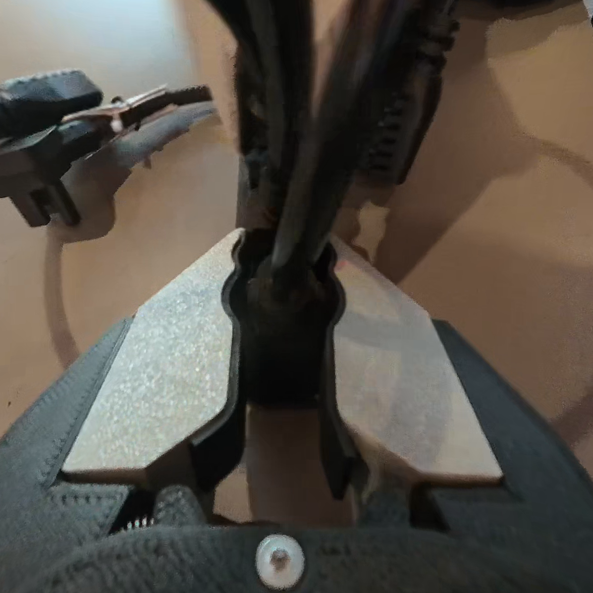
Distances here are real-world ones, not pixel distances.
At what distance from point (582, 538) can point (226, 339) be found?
67 mm

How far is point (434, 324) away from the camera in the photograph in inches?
3.72

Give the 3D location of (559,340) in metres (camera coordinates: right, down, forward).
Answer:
(0.101, 0.016, 0.160)

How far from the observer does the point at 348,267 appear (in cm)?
11.3

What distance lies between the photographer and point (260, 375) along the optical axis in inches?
5.21

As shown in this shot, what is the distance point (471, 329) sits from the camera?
16.4 cm

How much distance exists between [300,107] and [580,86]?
8.24 inches

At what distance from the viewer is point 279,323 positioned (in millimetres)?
111

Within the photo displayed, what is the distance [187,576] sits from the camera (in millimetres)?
50

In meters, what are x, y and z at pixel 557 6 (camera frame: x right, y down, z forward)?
(0.152, -0.170, 0.234)

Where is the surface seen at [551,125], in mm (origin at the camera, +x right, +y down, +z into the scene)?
(123, -84, 197)

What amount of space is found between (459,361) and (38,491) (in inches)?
3.06

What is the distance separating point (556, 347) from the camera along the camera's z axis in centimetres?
16.0

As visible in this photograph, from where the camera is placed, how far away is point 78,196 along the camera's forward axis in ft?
0.67

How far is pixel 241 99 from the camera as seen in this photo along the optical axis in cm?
11.3
